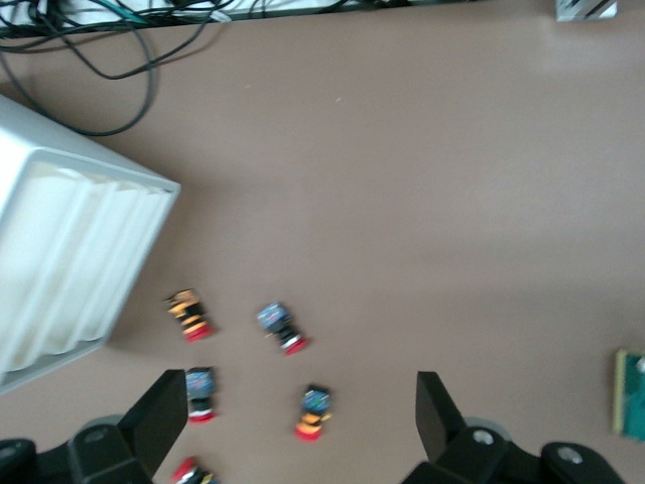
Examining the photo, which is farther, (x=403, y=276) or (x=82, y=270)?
(x=403, y=276)

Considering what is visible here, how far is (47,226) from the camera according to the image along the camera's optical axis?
376 mm

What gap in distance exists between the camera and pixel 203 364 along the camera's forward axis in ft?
2.004

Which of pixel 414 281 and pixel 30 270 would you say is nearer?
pixel 30 270

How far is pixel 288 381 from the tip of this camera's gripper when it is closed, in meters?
0.466

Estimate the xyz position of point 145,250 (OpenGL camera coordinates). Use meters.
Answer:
(-0.275, -0.006, -0.595)

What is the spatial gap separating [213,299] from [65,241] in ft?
0.788

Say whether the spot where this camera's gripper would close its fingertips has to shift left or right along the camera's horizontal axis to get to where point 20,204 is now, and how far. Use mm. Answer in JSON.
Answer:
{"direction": "left", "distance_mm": 255}

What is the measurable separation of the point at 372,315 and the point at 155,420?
48.9 centimetres

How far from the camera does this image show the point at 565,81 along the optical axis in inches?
22.28

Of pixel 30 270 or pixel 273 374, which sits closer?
pixel 30 270

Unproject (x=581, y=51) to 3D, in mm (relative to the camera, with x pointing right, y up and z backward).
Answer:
(371, 283, -563)

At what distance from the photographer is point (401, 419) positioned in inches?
23.53

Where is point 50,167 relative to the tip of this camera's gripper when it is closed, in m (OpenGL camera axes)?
(-0.237, 0.133, -0.184)

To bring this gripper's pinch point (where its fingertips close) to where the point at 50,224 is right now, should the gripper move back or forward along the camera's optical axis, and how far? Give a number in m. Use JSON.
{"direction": "forward", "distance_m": 0.216}

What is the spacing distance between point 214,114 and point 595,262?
613mm

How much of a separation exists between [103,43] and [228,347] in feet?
1.665

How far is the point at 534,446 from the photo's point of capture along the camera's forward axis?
58.9 centimetres

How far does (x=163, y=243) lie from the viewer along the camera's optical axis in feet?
1.988

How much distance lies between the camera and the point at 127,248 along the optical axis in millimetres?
545

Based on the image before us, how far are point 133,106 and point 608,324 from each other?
2.598 feet

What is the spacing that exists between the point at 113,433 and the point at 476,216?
1.833 feet

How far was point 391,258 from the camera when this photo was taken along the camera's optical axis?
1.933ft

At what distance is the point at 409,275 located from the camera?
589 millimetres

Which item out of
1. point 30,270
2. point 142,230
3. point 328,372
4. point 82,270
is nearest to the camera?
point 30,270

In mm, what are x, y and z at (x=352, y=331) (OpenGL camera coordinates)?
(41, -129, -596)

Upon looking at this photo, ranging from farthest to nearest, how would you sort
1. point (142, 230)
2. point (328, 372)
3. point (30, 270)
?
point (328, 372), point (142, 230), point (30, 270)
